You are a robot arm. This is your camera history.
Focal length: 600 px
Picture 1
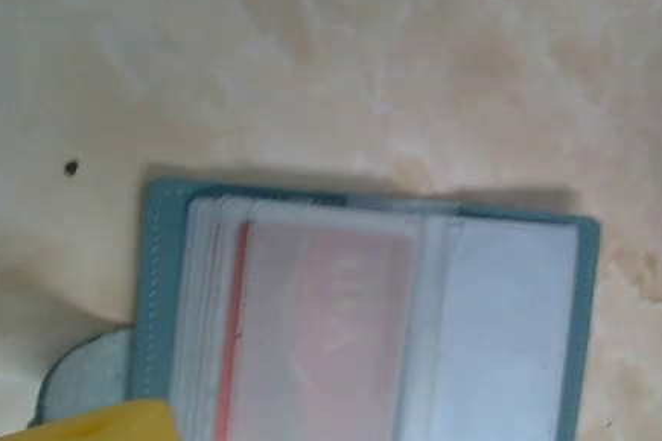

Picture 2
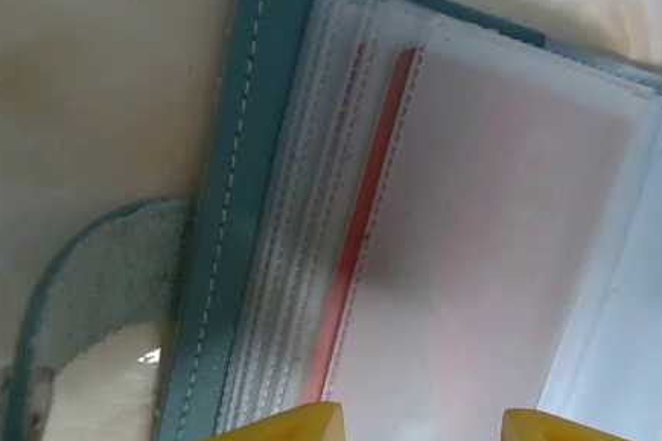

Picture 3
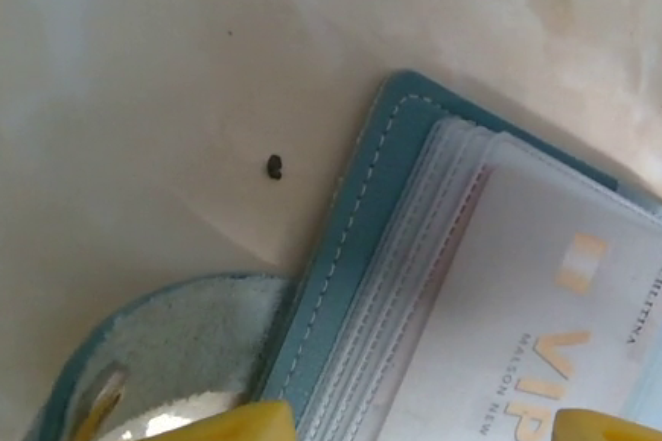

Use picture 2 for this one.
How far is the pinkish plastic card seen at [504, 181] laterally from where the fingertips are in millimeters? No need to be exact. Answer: 15 millimeters to the right
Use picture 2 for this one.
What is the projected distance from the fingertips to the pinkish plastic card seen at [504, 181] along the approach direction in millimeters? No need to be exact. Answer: 34 millimeters
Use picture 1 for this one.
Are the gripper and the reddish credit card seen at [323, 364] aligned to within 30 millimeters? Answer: no
